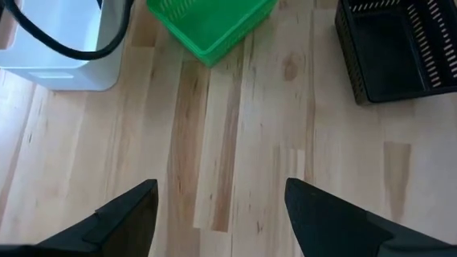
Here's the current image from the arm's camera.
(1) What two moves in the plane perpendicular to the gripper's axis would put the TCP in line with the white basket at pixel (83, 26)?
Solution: Jog 7.9 inches to the left and 3.7 inches up.
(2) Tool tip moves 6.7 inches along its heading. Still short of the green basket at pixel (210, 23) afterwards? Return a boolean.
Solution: True
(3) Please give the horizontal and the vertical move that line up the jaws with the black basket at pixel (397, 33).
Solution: Go 10.0 inches to the right and 3.2 inches up.
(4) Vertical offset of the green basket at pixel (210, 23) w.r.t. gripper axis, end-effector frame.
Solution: 3.8 inches up.
